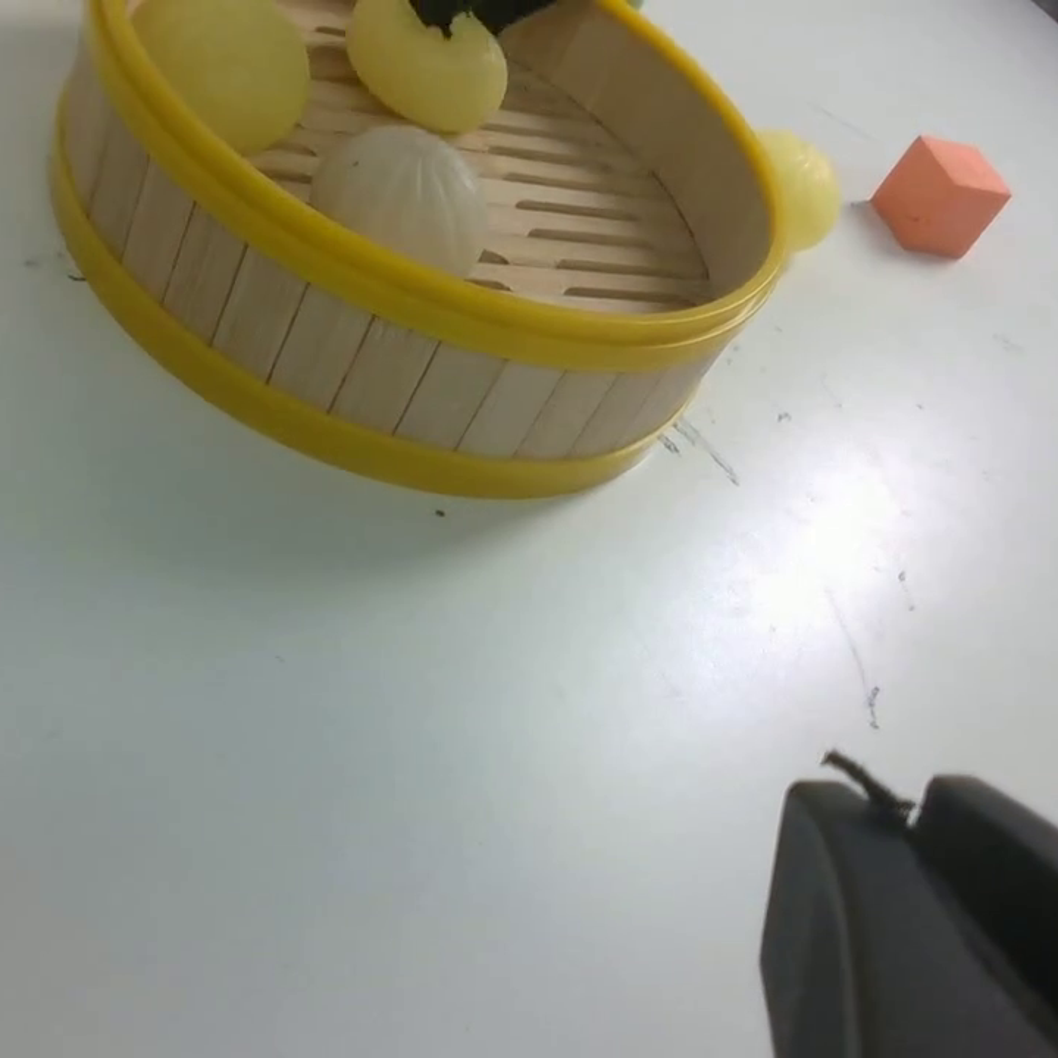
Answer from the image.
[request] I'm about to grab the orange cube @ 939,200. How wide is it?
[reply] 4.6 centimetres
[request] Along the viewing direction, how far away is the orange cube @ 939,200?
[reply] 57.0 centimetres
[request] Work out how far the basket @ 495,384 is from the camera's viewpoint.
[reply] 35.0 centimetres
